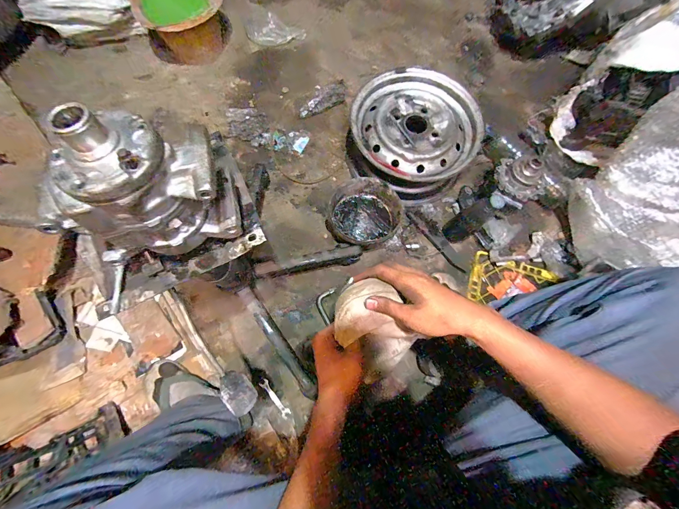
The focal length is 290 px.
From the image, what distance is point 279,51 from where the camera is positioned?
0.96m

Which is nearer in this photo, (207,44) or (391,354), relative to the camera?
(391,354)

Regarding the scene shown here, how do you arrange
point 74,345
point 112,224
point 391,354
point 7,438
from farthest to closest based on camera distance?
point 74,345, point 7,438, point 391,354, point 112,224

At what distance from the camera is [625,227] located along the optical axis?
0.70 m

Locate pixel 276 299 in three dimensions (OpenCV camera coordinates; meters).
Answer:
(-0.165, 0.117, 0.766)

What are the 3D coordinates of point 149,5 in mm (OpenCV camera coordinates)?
(-529, -694, 816)

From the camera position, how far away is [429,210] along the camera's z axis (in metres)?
0.84

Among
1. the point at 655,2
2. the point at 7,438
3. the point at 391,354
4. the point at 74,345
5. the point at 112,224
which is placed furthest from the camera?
the point at 655,2

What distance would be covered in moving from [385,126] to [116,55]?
2.928 ft

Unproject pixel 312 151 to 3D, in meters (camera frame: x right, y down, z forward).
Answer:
(-0.084, -0.320, 0.908)

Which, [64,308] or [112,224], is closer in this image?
[112,224]

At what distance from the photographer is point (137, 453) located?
46.4 centimetres

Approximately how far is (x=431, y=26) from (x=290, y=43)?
0.51 metres

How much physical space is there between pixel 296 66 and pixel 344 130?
10.85 inches

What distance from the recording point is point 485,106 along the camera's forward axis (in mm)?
1045

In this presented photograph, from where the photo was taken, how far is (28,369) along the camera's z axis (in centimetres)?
65.6

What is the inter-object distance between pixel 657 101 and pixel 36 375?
1.57 meters

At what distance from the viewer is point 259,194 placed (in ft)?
2.76

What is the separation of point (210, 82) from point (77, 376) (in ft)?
2.87

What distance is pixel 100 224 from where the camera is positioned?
0.28m

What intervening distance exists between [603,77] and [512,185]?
38.2 centimetres

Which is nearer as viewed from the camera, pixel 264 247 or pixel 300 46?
pixel 264 247

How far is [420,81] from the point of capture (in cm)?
81.3
